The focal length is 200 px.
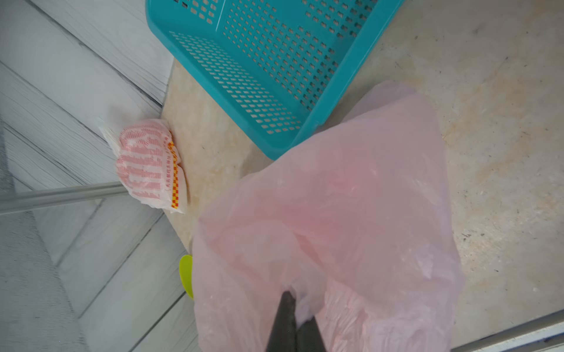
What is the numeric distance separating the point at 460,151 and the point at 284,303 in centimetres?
24.0

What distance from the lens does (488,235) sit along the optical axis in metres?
0.21

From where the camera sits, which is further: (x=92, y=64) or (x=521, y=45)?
(x=92, y=64)

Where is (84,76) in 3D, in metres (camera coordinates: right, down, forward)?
(-0.400, -0.199, 0.388)

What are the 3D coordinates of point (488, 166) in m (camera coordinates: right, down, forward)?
(0.206, -0.018, 0.202)

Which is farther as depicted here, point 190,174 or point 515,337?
point 190,174

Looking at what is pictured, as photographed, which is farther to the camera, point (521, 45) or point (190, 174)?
point (190, 174)

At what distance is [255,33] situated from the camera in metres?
0.31

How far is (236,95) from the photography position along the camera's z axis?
25.8 centimetres

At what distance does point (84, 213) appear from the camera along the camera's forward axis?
0.53m

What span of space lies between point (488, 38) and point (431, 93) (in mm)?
58

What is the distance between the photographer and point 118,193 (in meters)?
0.57

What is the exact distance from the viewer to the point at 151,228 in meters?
0.59

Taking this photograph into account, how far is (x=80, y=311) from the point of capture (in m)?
0.43

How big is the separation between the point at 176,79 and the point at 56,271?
1.604ft

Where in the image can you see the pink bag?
[351,198]

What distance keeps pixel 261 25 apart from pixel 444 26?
0.787 ft

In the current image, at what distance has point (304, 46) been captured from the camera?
0.28 m
